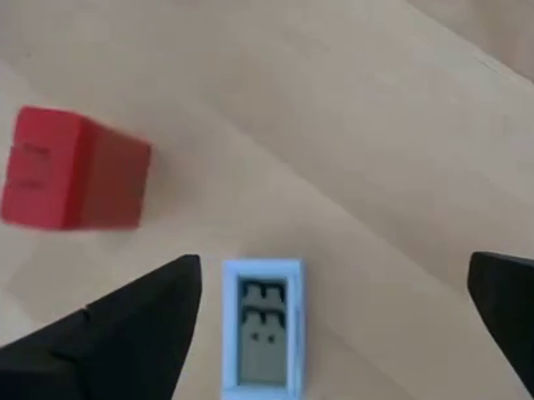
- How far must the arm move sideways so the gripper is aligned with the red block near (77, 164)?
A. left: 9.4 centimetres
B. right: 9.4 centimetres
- A. left: 9.4 centimetres
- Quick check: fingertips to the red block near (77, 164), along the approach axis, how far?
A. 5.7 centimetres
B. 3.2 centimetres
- A. 5.7 centimetres
